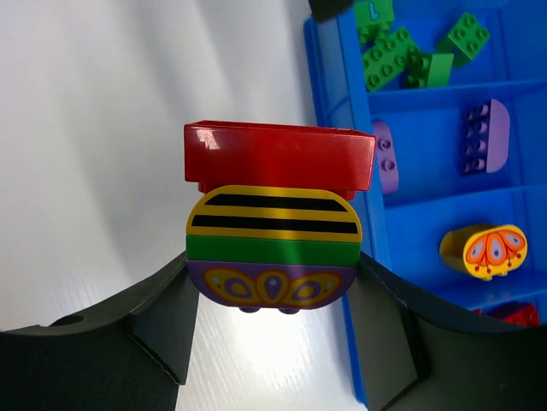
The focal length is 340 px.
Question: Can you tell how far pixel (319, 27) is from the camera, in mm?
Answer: 260 millimeters

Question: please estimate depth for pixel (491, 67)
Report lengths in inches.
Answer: 12.4 inches

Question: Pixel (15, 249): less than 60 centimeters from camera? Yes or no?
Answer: yes

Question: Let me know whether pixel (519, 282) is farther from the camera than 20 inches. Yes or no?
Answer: no

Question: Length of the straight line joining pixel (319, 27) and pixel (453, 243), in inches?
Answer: 8.5 inches

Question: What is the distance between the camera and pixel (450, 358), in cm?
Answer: 6.1 centimeters

